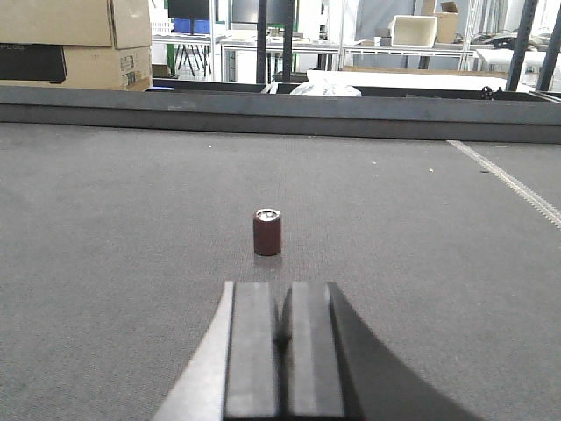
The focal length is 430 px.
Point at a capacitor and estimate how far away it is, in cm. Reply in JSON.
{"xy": [267, 231], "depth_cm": 44.6}
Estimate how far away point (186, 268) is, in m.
0.426
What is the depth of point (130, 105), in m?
0.925
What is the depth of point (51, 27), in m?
0.897
